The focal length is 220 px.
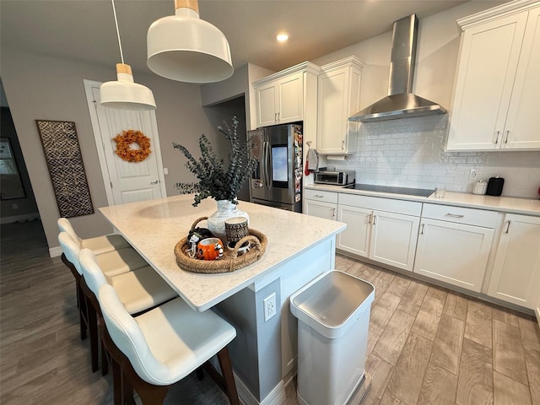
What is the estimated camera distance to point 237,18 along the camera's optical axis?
7.38 feet

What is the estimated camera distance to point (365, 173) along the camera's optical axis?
306cm

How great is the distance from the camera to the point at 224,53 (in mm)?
1000

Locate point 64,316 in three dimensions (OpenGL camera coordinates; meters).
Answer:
(-1.85, -1.03, -1.99)

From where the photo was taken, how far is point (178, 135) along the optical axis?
13.5 feet

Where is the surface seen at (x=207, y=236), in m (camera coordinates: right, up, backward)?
(-0.32, -0.17, -1.12)

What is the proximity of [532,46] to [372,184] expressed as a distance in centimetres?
174

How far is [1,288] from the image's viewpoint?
2484 mm

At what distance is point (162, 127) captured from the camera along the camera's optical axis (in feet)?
12.8

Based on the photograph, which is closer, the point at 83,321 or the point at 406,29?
the point at 83,321

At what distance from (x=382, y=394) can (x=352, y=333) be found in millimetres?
595

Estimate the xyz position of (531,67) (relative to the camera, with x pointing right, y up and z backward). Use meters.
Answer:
(2.05, 1.06, -1.74)

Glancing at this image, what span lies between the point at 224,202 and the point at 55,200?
3.36 metres

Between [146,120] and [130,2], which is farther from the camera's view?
[146,120]

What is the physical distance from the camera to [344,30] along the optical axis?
2.55 metres

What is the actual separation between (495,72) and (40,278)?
5.12 m

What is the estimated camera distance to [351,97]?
279 cm

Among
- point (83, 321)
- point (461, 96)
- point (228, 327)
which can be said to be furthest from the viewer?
point (461, 96)

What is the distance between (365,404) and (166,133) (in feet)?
14.2

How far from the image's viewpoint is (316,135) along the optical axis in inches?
124

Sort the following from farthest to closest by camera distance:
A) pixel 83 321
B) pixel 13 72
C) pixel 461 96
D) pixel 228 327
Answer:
1. pixel 13 72
2. pixel 461 96
3. pixel 83 321
4. pixel 228 327

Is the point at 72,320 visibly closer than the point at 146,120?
Yes

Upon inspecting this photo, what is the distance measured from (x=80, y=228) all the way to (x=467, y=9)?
541cm
